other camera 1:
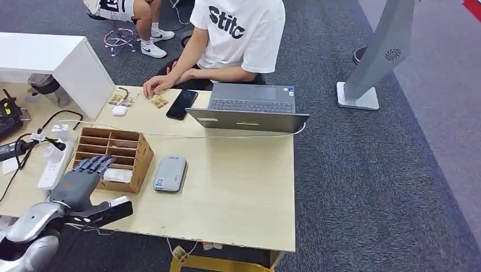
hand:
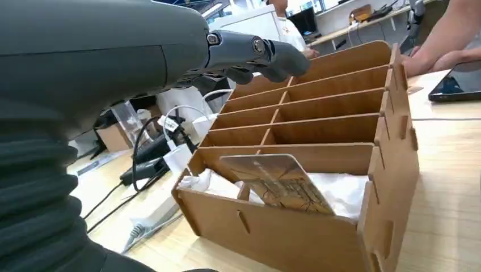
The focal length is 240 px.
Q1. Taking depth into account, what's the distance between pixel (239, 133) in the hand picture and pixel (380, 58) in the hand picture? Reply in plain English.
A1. The estimated distance from pixel (380, 58) in the hand picture to pixel (239, 133) in the hand picture is 13.6 cm.

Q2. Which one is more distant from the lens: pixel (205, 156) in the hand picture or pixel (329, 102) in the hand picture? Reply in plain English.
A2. Of the pair pixel (205, 156) in the hand picture and pixel (329, 102) in the hand picture, the one farther out is pixel (205, 156) in the hand picture.

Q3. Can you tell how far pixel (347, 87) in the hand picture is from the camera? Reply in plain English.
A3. Looking through the camera, pixel (347, 87) in the hand picture is about 19.9 cm away.

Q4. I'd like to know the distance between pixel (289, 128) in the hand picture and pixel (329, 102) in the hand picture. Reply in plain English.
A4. The direct distance between pixel (289, 128) in the hand picture and pixel (329, 102) in the hand picture works out to 3.7 cm.

